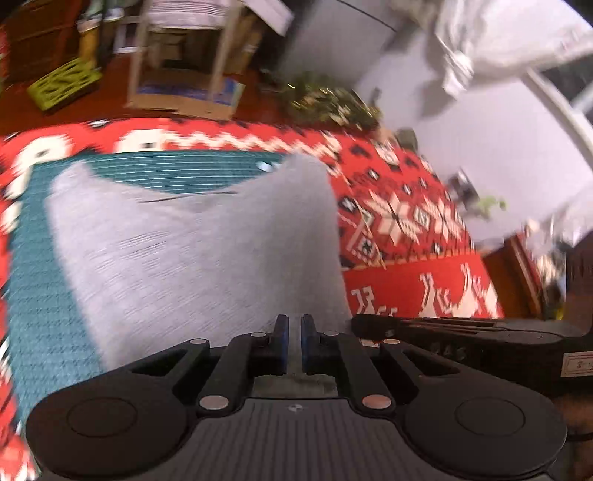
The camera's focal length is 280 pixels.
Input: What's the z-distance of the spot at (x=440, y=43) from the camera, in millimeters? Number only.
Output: 879
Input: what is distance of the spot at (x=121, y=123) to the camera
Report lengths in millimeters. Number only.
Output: 238
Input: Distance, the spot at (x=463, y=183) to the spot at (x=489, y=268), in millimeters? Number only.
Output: 520
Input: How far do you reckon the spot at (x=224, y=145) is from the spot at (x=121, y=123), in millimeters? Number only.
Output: 129
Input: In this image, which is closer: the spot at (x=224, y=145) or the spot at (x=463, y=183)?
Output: spot at (x=224, y=145)
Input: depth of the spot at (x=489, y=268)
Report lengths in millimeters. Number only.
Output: 710
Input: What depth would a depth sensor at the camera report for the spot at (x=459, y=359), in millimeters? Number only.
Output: 104
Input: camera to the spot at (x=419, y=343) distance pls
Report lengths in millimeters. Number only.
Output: 128
